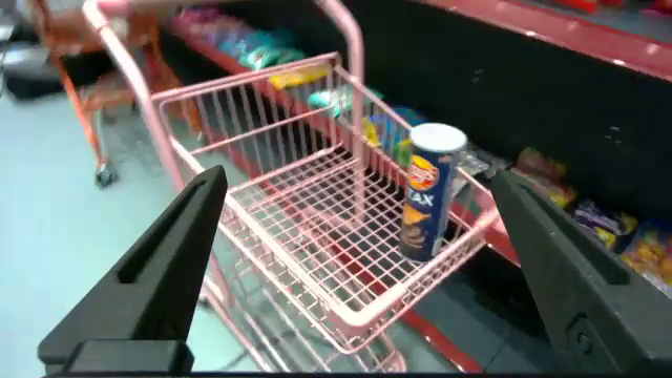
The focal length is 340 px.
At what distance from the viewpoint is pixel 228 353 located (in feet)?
3.147

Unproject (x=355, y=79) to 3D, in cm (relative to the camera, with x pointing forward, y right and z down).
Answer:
(67.2, 3.4, -22.1)

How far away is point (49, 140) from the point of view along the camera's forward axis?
67.85 inches

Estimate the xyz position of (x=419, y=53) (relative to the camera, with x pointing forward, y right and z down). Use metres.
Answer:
(1.001, 0.238, -0.405)

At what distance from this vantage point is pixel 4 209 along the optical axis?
4.665ft

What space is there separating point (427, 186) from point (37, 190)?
1.781m

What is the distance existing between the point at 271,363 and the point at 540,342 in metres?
0.760

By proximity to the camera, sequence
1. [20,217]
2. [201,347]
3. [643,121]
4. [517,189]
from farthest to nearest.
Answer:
[20,217], [201,347], [643,121], [517,189]

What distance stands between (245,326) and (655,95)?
3.753 ft

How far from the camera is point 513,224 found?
11.3 centimetres

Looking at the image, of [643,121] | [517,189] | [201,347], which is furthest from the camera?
[201,347]

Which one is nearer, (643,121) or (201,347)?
(643,121)

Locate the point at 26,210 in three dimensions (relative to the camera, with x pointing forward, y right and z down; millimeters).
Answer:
(1418, -1305, 79)

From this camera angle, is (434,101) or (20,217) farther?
(20,217)

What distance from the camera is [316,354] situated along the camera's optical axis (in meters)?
0.973

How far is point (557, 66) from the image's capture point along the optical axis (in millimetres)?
779

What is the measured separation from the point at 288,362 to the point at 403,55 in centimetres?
96.3

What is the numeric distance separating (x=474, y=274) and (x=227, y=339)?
2.568 feet

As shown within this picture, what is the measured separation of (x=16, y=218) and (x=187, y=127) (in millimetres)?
791

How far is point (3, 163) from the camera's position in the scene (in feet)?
5.274

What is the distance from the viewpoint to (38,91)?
2067mm

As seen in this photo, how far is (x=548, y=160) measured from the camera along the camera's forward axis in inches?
34.52
